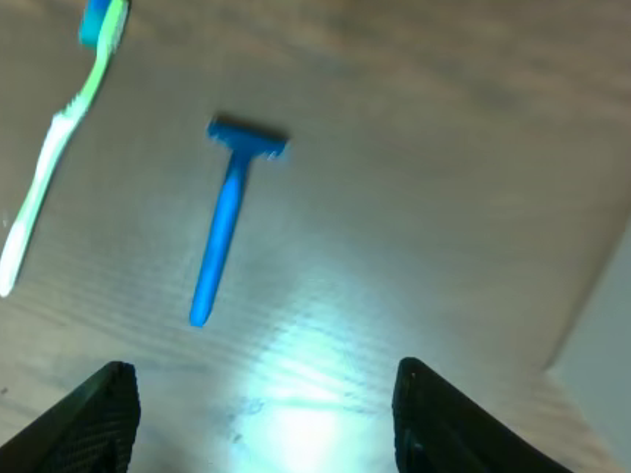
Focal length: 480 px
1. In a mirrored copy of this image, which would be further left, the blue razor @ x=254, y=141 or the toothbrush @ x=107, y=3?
the blue razor
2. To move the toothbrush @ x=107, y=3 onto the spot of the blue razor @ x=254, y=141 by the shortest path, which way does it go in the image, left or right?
right
